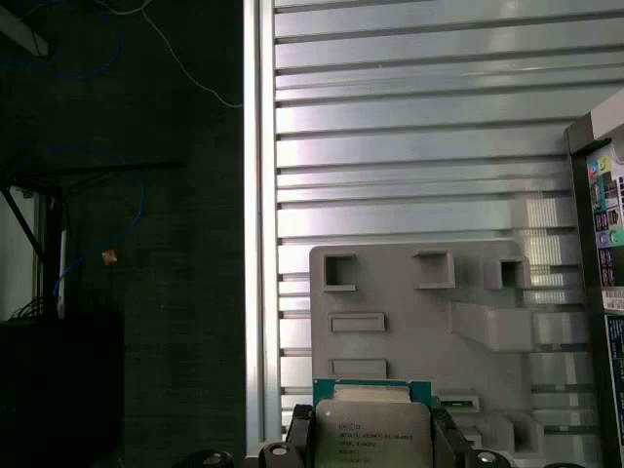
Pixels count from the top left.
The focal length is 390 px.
Which would the camera see as farther away: the spot at pixel x=257, y=105 or the cpu seen at x=370, y=427? Tell me briefly.
The spot at pixel x=257, y=105 lies farther out.
Checking: how far is the spot at pixel x=169, y=241 from my camera right now, in inches? Tell me briefly.
I'd estimate 51.3 inches.
Which is nearer to us in this shot, the spot at pixel x=510, y=274 or the spot at pixel x=240, y=352? Tell me briefly.
The spot at pixel x=510, y=274 is in front.
Camera distance of the spot at pixel x=560, y=264, in inches? Tell me briefly.
Maybe 15.5 inches.
From the cpu seen at x=370, y=427, how far is the spot at pixel x=257, y=105, in inches? Tell me briefly.
Estimated: 15.5 inches.
Estimate the distance from the camera to the spot at pixel x=456, y=356. (in inches) Tell me briefly.
The spot at pixel x=456, y=356 sits about 15.2 inches away.
